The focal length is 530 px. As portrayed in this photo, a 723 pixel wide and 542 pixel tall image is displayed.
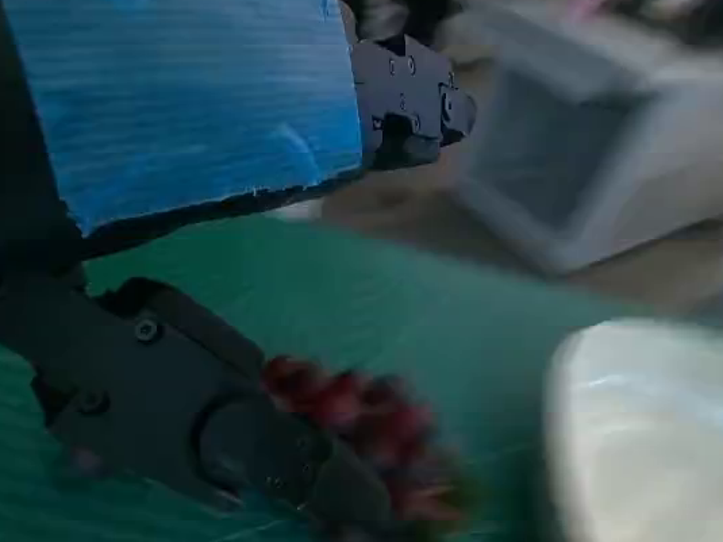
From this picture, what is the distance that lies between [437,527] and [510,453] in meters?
0.084

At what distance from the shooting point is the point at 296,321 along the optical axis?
1.067ft

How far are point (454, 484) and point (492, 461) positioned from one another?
5.8 cm

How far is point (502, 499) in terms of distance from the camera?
256 mm

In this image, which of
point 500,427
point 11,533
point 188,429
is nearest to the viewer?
point 188,429

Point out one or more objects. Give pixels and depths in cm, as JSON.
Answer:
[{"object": "blurred grapes", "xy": [373, 431], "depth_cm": 20.5}, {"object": "plate", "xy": [669, 485], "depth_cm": 28.5}]

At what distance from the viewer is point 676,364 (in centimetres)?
33.4

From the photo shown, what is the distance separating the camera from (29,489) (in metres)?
0.213

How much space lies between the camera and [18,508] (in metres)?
0.206

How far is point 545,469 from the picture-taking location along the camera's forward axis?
278mm

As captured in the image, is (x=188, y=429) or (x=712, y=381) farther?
(x=712, y=381)

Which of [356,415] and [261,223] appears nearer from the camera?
[356,415]

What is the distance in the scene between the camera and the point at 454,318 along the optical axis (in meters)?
0.363

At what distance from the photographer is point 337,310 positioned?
342 millimetres

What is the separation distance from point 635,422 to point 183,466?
1.025 feet

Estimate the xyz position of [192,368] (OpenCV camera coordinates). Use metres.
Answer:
(-0.027, 0.016, 0.085)

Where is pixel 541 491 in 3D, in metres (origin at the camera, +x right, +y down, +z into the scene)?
(0.092, 0.113, 0.267)

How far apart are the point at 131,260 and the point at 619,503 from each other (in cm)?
31.4
